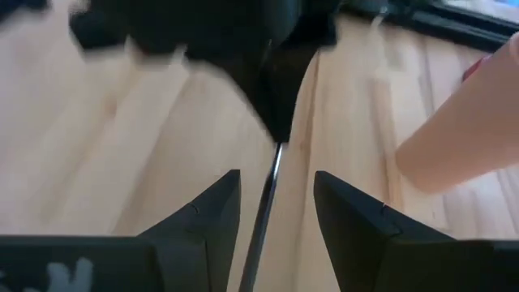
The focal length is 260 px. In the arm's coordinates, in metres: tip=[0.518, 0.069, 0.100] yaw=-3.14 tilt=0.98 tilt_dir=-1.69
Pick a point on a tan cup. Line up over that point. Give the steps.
Tan cup: pixel (464, 144)
Spot straight below the gripper: (244, 253)
Error right in the image ≈ 0.156 m
Error up in the image ≈ 0.069 m
Image right, in the arm's axes = (cos(yaw), sin(yaw)) = (cos(-3.14), sin(-3.14)) = (-1.000, -0.002)
Image up, in the arm's axes = (-sin(yaw), cos(yaw)) = (0.002, -1.000)
Move = error right × image right + error up × image up = 0.156 × (-1.000, -0.002) + 0.069 × (0.002, -1.000) = (-0.156, -0.069) m
Goal = tip + move = (0.518, 0.069) + (-0.156, -0.069) = (0.362, 0.000) m
Distance to move = √((-0.156)² + (-0.069)²) = 0.171 m
Already lined up (within 0.02 m)? 0.171 ≥ 0.02, so no
